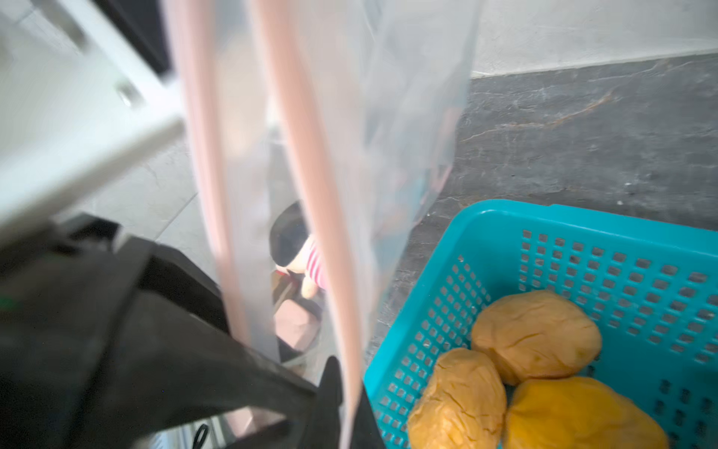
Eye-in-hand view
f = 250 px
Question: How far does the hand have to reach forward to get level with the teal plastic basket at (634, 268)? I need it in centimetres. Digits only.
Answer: 7.3

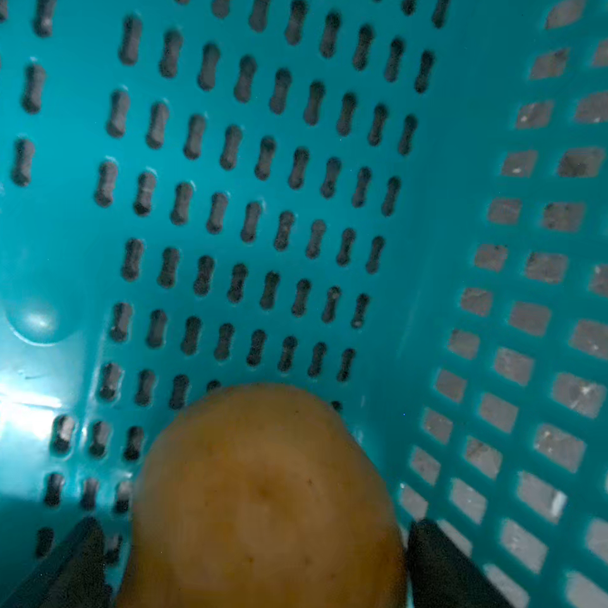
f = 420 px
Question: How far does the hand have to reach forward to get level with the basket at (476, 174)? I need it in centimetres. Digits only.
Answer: 4.9

